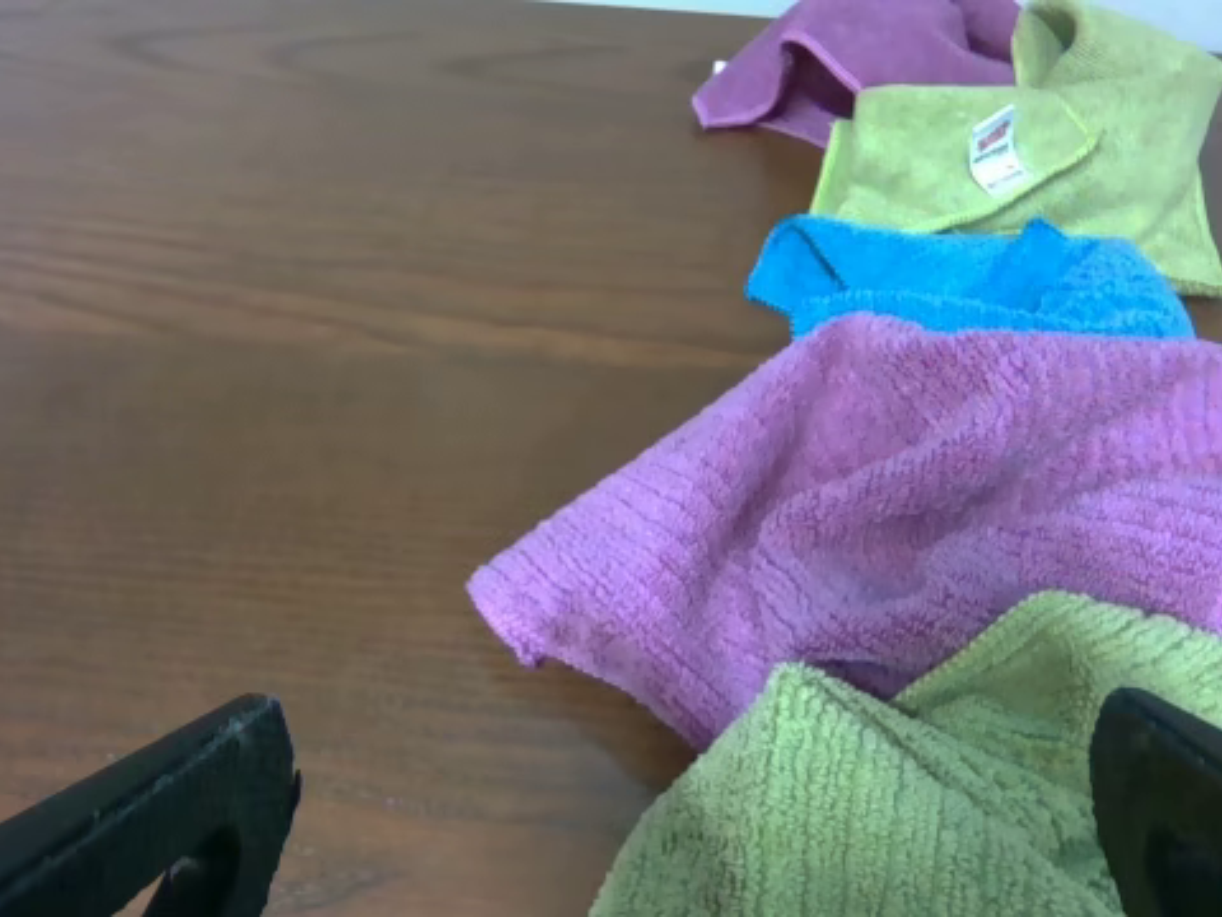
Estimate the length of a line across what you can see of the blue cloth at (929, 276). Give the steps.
True size ≈ 15.7 cm
Opposite edges: (749, 277), (1162, 275)
Apparent size = √((1162 - 749)² + (277 - 275)²) = 413 px
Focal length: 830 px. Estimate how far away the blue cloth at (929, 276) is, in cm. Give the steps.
Depth = focal length × true size / apparent size = 830 × 15.7 / 413 = 31.6 cm
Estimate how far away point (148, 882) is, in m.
0.072
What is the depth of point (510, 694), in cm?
22.7
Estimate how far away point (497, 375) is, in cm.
30.9
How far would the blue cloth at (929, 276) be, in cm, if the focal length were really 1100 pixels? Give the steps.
Depth = focal length × true size / apparent size = 1100 × 15.7 / 413 = 41.8 cm
